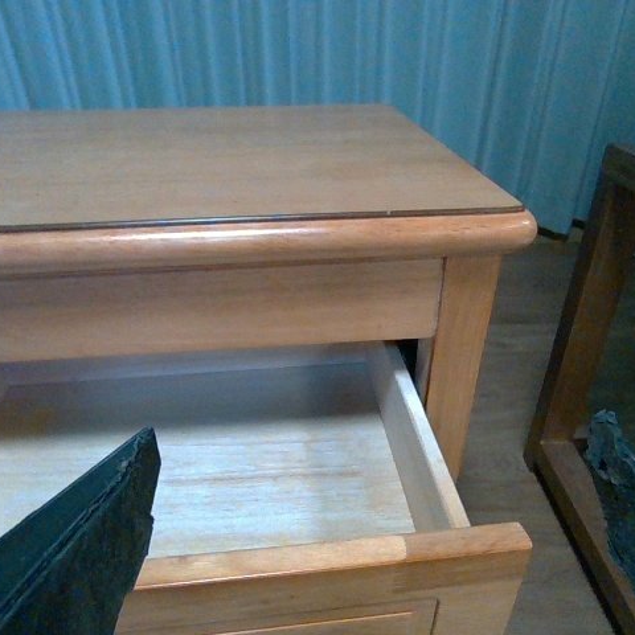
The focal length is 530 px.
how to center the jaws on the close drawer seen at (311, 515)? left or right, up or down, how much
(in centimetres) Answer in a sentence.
The planar move that aligns the end effector with the close drawer seen at (311, 515) is 1.6 cm to the left and 23.3 cm down.
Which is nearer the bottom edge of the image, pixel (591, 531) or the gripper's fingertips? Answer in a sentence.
Pixel (591, 531) is closer to the bottom edge than the gripper's fingertips.
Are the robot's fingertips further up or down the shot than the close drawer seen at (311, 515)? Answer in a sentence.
The robot's fingertips are further up in the shot.
